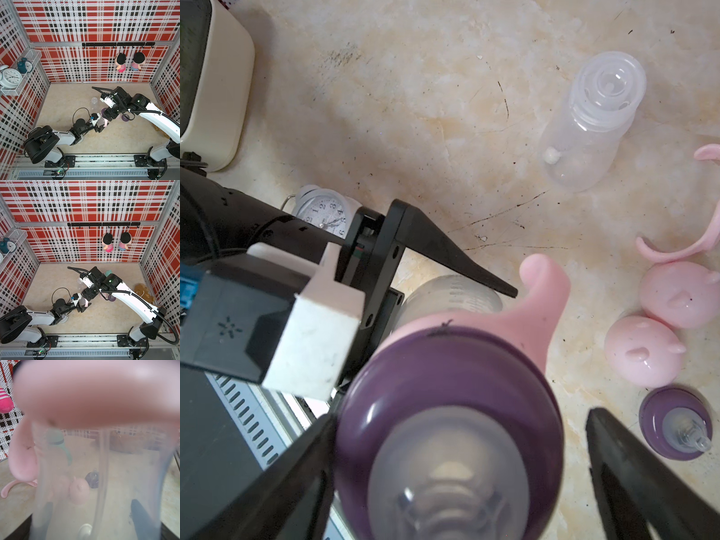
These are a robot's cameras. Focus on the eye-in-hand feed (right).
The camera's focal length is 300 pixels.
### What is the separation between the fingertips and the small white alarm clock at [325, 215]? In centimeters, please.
32.0 cm

